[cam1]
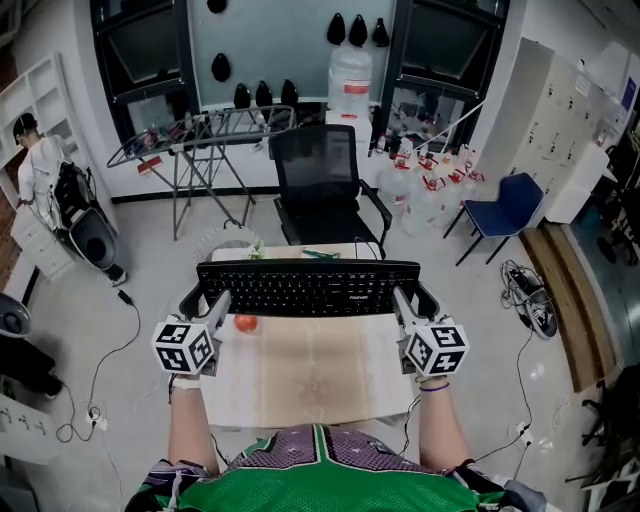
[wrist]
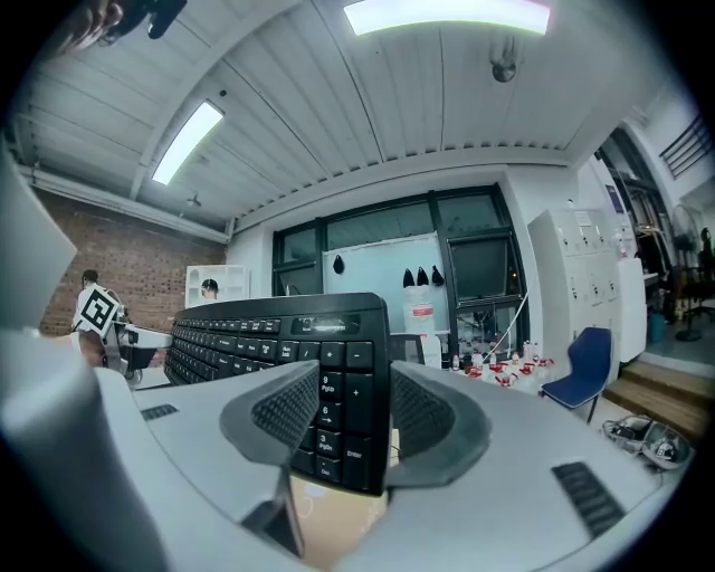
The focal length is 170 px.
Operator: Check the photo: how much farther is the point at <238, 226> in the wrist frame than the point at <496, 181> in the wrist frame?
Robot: 1.04 m
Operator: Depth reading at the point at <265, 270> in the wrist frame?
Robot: 2.57 m
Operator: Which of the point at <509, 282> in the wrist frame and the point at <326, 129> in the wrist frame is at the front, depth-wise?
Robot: the point at <326, 129> in the wrist frame
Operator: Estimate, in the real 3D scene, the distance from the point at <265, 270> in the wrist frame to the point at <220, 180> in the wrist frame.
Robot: 1.49 m
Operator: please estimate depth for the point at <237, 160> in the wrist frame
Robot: 1.48 m
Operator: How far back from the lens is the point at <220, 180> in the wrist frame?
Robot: 1.69 m
